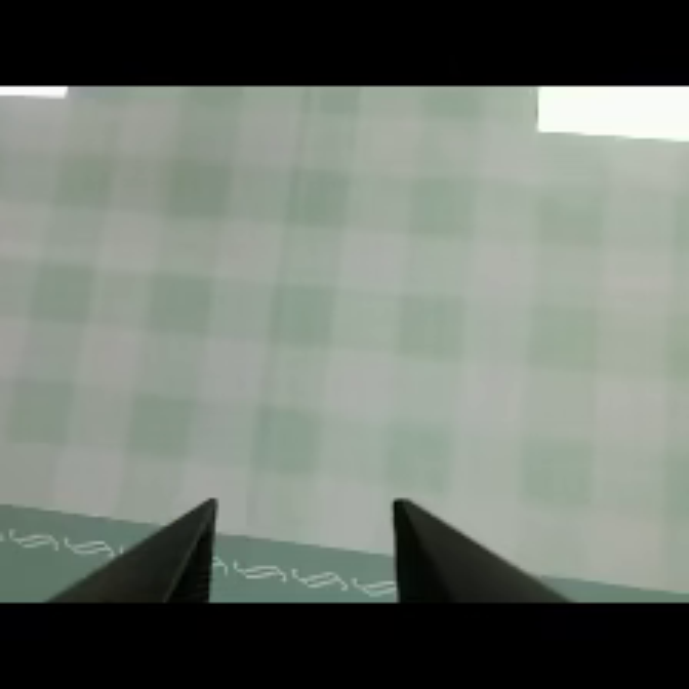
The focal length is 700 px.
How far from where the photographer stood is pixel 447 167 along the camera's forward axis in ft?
1.47

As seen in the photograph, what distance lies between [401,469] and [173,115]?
0.912ft

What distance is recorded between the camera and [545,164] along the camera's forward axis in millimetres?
440

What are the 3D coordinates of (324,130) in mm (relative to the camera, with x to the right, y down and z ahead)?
(17, -165, 460)

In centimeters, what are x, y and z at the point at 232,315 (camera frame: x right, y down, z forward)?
(-4.2, -4.3, 44.4)

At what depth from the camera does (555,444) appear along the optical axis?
41.0 centimetres

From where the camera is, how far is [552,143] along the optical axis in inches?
17.38

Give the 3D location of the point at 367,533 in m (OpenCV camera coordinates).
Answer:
(0.040, 0.088, 0.412)

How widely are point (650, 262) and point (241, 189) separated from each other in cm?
25.6

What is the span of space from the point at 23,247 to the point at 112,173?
77mm

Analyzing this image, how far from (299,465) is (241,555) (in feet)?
0.21

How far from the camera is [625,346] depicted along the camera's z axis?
41.5 cm

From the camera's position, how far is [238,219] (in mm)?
456

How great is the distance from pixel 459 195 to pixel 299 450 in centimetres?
18.9

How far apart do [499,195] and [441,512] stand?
0.20m

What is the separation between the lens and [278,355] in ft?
1.43

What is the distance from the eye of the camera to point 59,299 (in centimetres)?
45.6

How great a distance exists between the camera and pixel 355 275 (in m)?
0.44
